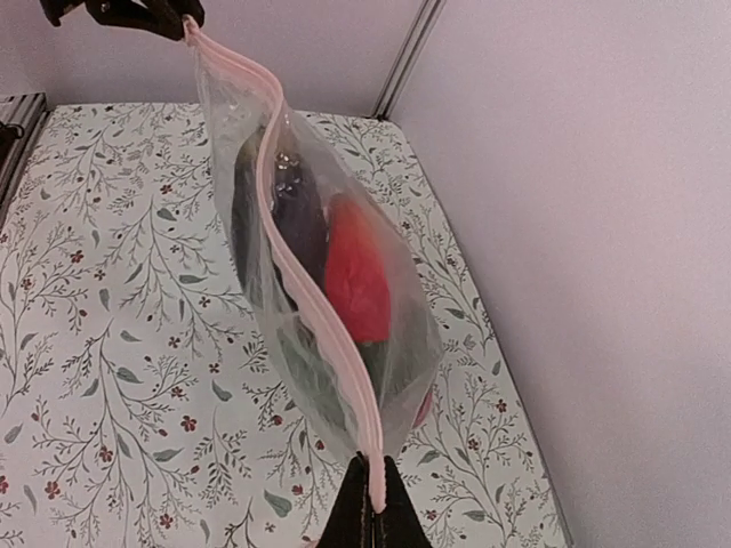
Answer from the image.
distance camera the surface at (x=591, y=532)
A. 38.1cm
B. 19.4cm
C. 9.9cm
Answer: A.
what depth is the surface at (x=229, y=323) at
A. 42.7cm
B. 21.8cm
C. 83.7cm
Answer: A.
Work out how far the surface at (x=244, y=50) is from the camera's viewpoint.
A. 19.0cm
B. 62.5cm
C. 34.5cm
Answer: B.
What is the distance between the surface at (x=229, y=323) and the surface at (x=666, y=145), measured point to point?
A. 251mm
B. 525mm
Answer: B.
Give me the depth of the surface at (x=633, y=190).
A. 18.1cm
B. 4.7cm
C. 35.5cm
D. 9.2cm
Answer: C.
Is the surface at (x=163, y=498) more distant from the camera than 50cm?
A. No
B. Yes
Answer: A.
